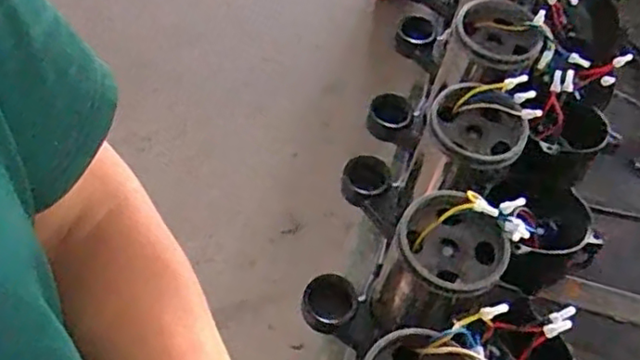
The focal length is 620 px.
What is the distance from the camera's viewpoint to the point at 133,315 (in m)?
0.357

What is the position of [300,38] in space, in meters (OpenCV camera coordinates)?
(-0.064, -0.473, 2.070)

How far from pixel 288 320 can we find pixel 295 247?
19.1 centimetres

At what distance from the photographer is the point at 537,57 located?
0.637 meters

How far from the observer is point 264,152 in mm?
1804

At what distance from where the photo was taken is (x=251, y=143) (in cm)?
183.5

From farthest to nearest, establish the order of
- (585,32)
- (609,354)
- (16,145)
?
(585,32)
(609,354)
(16,145)

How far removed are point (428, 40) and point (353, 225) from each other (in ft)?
2.834

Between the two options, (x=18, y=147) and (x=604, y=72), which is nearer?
(x=18, y=147)

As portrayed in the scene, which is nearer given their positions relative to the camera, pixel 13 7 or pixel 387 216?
pixel 13 7

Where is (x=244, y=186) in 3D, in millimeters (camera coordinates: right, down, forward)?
(-210, 19, 1720)

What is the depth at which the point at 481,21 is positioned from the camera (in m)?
0.680

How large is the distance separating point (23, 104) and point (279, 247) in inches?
52.19

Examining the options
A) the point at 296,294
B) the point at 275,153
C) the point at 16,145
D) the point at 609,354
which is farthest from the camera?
the point at 275,153

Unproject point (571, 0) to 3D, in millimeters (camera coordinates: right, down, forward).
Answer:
(292, -208, 718)

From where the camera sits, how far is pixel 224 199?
1681 mm

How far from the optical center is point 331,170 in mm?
1751

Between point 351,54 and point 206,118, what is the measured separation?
494 millimetres

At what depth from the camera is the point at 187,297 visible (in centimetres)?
37.5

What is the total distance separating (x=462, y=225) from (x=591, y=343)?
25.4cm

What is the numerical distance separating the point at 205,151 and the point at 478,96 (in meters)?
1.314

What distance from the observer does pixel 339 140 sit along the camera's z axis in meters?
1.801

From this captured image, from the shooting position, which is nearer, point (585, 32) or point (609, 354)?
point (609, 354)
